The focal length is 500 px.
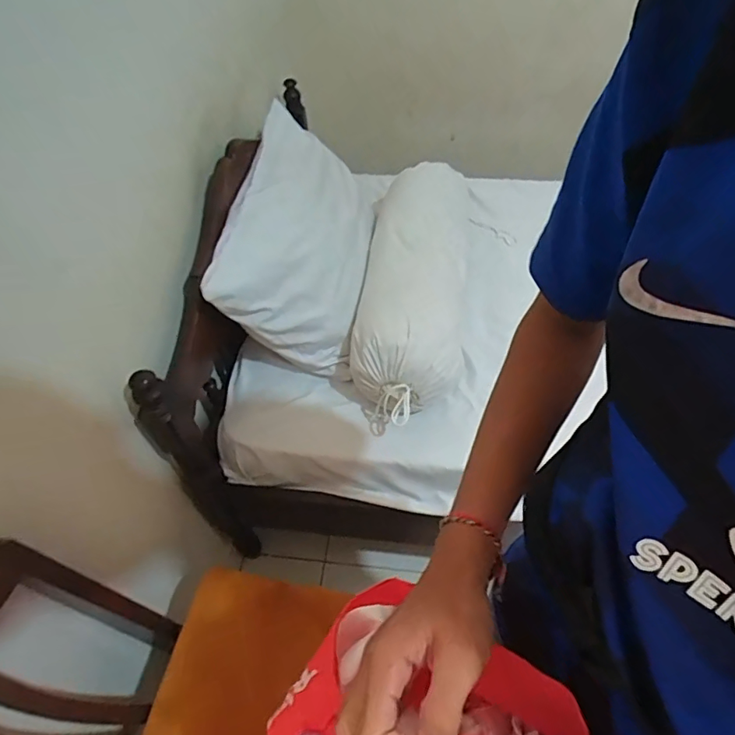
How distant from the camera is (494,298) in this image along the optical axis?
119.4cm

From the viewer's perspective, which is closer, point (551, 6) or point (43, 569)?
point (43, 569)

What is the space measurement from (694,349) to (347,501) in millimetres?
854

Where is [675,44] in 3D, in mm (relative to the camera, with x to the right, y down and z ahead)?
(124, -130, 200)

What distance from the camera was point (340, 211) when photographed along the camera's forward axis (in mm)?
1135

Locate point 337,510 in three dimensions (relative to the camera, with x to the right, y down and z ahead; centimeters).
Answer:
(-6.1, 29.2, 101.7)

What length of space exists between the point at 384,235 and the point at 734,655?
3.140 feet

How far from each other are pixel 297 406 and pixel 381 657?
73.4 centimetres

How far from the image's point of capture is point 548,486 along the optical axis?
0.384 m

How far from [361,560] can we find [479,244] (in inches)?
33.57

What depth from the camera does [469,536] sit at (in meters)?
0.345

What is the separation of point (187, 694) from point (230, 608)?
0.380 feet

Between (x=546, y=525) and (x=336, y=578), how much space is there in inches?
40.32

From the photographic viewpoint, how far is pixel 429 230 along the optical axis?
1.141 metres

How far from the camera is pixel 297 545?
1285mm

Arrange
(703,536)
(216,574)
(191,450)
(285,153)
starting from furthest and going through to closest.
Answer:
1. (285,153)
2. (191,450)
3. (216,574)
4. (703,536)

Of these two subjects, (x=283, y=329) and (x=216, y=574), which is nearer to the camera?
(x=216, y=574)

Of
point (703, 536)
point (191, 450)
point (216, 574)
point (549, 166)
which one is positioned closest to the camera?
point (703, 536)

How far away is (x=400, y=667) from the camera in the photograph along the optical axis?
299 mm

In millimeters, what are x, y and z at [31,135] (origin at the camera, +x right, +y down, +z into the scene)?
(-517, -356, 764)

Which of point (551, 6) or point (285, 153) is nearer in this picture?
point (285, 153)

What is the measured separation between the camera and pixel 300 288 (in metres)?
0.950

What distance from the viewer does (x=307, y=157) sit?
1.154m
